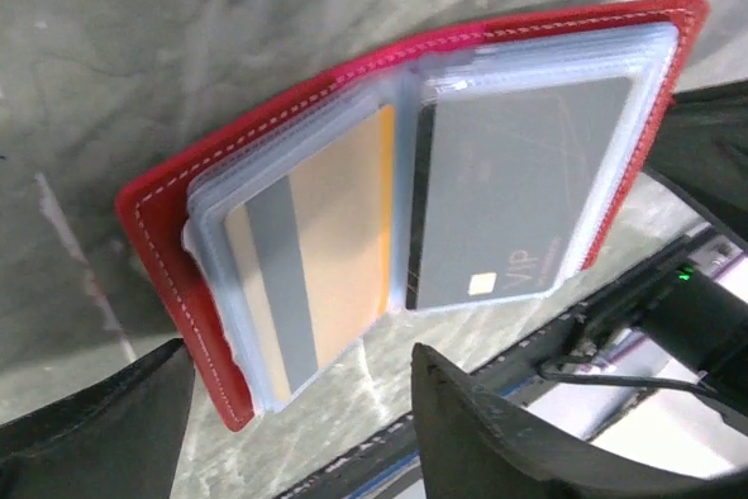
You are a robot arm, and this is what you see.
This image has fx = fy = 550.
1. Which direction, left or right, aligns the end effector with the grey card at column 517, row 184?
right
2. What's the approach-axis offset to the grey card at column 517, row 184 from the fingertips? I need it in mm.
41
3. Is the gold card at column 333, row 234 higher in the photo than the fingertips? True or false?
true
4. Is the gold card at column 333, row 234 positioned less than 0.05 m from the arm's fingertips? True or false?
true
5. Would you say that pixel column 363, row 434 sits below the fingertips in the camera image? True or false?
true
